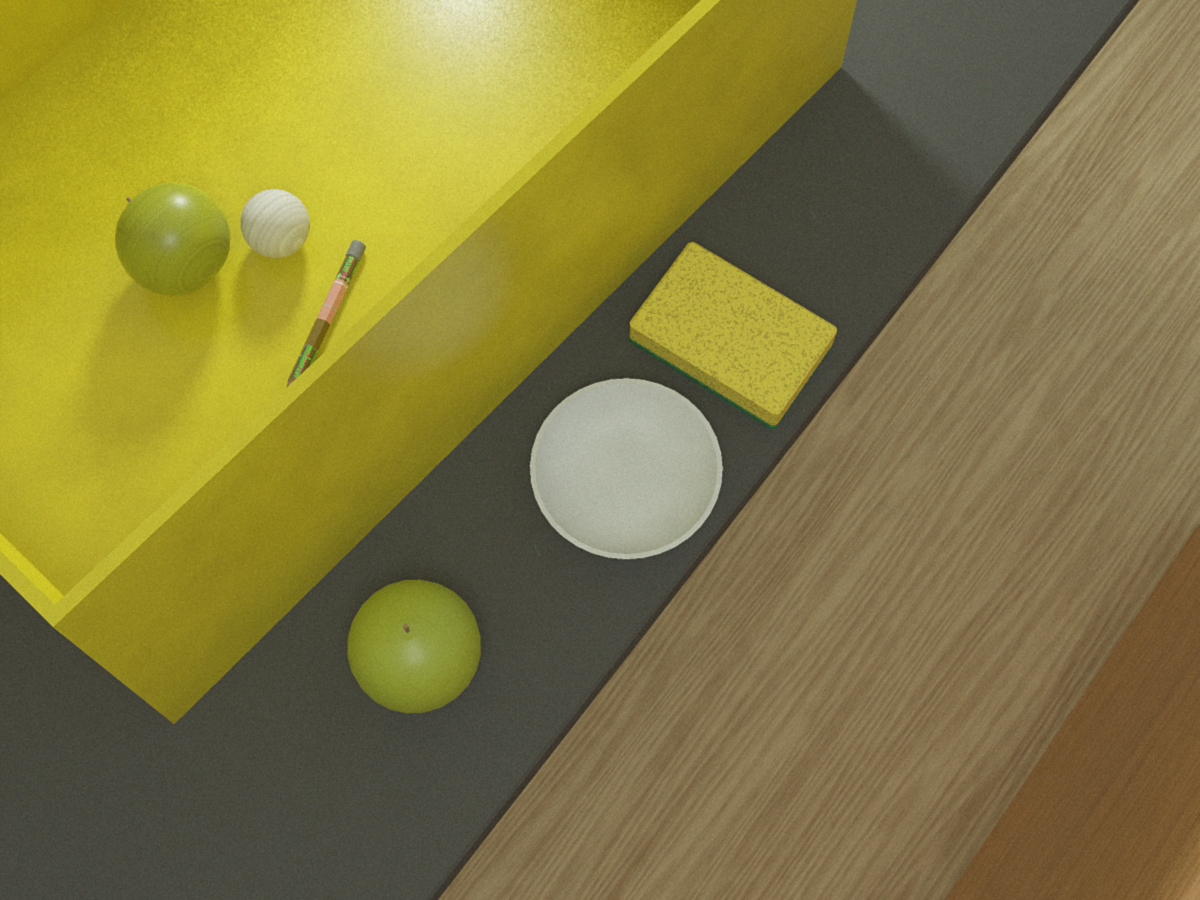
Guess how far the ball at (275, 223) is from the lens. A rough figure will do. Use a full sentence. The z-distance from the camera to the ball at (275, 223) is 1005 millimetres.
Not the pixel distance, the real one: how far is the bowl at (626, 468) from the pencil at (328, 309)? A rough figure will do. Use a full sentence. Measured in 3D, the distance from the bowl at (626, 468) to the pencil at (328, 309) is 212 millimetres.
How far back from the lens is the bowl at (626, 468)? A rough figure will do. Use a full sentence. The image puts the bowl at (626, 468) at a depth of 989 millimetres.
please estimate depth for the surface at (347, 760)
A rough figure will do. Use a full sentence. The distance from the camera to the surface at (347, 760) is 931 millimetres.
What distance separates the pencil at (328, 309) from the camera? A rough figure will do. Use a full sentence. Relative to the camera, the pencil at (328, 309) sits at a depth of 1018 millimetres.
